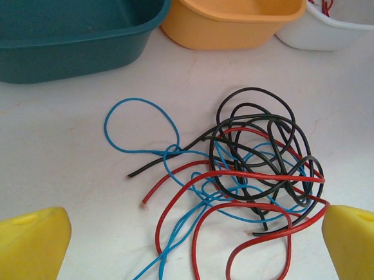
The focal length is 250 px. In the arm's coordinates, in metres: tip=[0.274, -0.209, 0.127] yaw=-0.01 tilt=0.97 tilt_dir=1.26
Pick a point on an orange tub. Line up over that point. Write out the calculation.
Orange tub: at (230, 29)
Where the gripper would land: (137, 234)
Error right in the image ≈ 0.062 m
Error up in the image ≈ 0.178 m
Image right, in the arm's axes = (cos(yaw), sin(yaw)) = (cos(-0.01), sin(-0.01)) = (1.000, -0.010)
Image up, in the arm's axes = (-sin(yaw), cos(yaw)) = (0.010, 1.000)
Move = error right × image right + error up × image up = 0.062 × (1.000, -0.010) + 0.178 × (0.010, 1.000) = (0.064, 0.177) m
Target = tip + move = (0.274, -0.209) + (0.064, 0.177) = (0.338, -0.032) m
Distance to move = √(0.064² + 0.177²) = 0.188 m
Lined up to begin with (within 0.02 m)? 0.188 ≥ 0.02, so no
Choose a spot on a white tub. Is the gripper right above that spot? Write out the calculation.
White tub: at (345, 31)
Where the gripper would land: (137, 234)
Error right in the image ≈ 0.223 m
Error up in the image ≈ 0.228 m
Image right, in the arm's axes = (cos(yaw), sin(yaw)) = (cos(-0.01), sin(-0.01)) = (1.000, -0.010)
Image up, in the arm's axes = (-sin(yaw), cos(yaw)) = (0.010, 1.000)
Move = error right × image right + error up × image up = 0.223 × (1.000, -0.010) + 0.228 × (0.010, 1.000) = (0.225, 0.226) m
Target = tip + move = (0.274, -0.209) + (0.225, 0.226) = (0.499, 0.017) m
Distance to move = √(0.225² + 0.226²) = 0.319 m
Lined up (within 0.02 m)? 0.319 ≥ 0.02, so no
